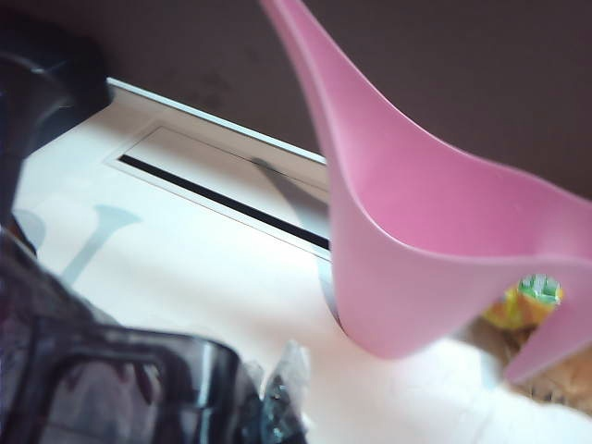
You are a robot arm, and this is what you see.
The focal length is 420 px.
Work out how far the surface at (73, 253) is from the camera's viewpoint. (in centimeters)

46.3 cm.

Now find how far the surface at (73, 253) is from the surface at (568, 117). (in centimeters)

52.6 cm.

Depth estimate for the surface at (568, 117), please. (in centimeters)

40.5 cm.

depth from camera for the surface at (268, 325)
(in centimeters)

42.4 cm.

How much more remote from the camera is the surface at (43, 160) than the surface at (487, 43)? (in centimeters)

16.8 cm.

Please tell me the depth of the surface at (159, 109) as seen from the camera. (in centimeters)

66.8 cm.

distance from camera to the surface at (318, 417)? (in centimeters)

36.8 cm.

